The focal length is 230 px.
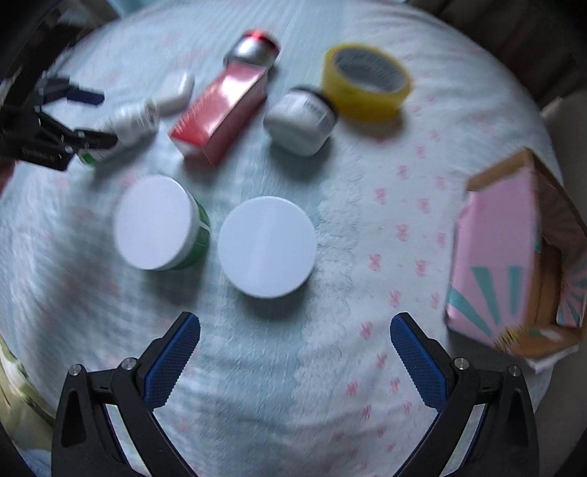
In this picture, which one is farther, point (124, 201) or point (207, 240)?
point (207, 240)

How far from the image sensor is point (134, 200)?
0.134 meters

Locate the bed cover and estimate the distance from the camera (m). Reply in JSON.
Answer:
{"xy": [275, 385], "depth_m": 0.173}

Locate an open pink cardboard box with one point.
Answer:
[514, 264]

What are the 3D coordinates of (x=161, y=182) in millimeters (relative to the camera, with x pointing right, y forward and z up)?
(-95, 137, 49)

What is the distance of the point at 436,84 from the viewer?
201mm

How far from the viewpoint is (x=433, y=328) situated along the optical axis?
0.182m

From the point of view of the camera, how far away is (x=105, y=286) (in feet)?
0.569

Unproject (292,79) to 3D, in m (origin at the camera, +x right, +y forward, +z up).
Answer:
(-0.002, 0.198, 0.192)

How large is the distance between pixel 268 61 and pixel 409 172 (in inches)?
7.46

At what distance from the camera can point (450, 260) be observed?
0.187 m

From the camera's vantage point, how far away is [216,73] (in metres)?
0.196

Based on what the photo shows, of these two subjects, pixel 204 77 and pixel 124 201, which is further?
pixel 204 77

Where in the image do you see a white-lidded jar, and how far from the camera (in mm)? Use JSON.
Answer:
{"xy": [267, 246], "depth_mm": 152}

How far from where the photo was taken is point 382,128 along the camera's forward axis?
0.196 metres

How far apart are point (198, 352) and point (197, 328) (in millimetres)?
93

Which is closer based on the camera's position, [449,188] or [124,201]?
[124,201]

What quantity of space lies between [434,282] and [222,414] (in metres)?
0.240

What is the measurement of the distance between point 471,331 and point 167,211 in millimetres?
261

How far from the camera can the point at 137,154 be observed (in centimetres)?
18.7
